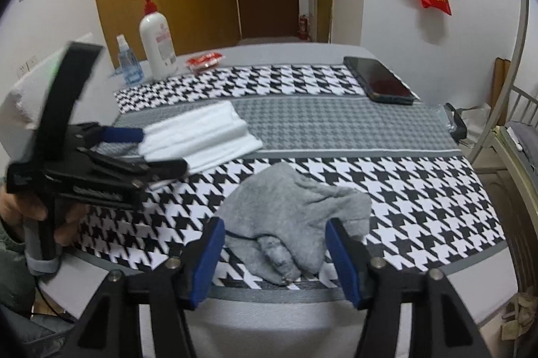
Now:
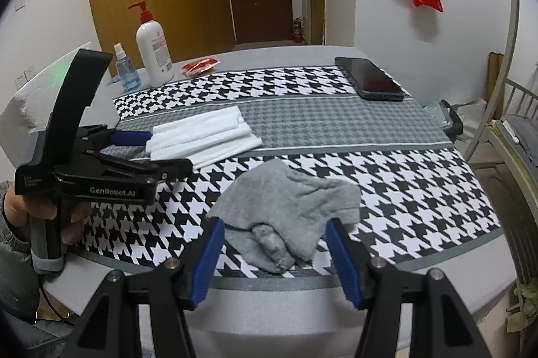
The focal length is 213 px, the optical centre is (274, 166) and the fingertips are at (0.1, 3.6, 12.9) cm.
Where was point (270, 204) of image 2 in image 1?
[277, 213]
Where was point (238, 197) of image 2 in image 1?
[243, 203]
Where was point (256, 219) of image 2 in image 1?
[262, 229]
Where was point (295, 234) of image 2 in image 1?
[302, 246]
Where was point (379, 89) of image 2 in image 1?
[388, 91]
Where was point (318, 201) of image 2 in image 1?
[327, 210]
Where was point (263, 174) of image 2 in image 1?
[269, 179]
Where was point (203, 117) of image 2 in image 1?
[196, 115]
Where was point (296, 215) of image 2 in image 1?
[303, 224]
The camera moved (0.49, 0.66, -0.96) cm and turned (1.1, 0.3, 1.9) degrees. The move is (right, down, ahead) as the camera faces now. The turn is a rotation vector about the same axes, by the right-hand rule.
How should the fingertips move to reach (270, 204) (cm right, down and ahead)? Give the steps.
Same point in image 1: (277, 213)
Lens distortion: too large to triangulate
Depth ≈ 14.2 cm
Right of the camera = (x - centre x) · depth / focal length = (270 - 274) · 14.2 / 213 = -0.3 cm
Down from the camera = (y - centre y) · depth / focal length = (204 - 166) · 14.2 / 213 = 2.5 cm
Offset = (right, down, depth) - fingertips = (-0.3, 2.5, 14.2) - (0.1, 3.6, 12.9) = (-0.4, -1.1, 1.3) cm
Between the fingers? no
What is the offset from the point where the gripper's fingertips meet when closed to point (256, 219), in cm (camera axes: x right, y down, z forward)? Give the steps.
Same point in image 1: (262, 229)
Lens distortion: small
Without the rotation = (262, 229) rotated by (-1.1, -0.3, -1.9) degrees = (263, 234)
Parallax in y = 234 - 219 = 15 px
Pixels from centre = 234 - 166 = 68 px
Depth = (focal length · move down - pixels from centre · move ahead) / parallax = (213 · 0.66 - 68 · (-0.96)) / 15 = (140.58 - (-65.28)) / 15 = 205.86 / 15 = 13.7 cm
Right of the camera = (x - centre x) · depth / focal length = (256 - 274) · 13.7 / 213 = -1.2 cm
Down from the camera = (y - centre y) · depth / focal length = (219 - 166) · 13.7 / 213 = 3.4 cm
Offset = (right, down, depth) - fingertips = (-1.2, 3.4, 13.7) - (0.1, 3.6, 12.9) = (-1.3, -0.2, 0.8) cm
Between the fingers? maybe
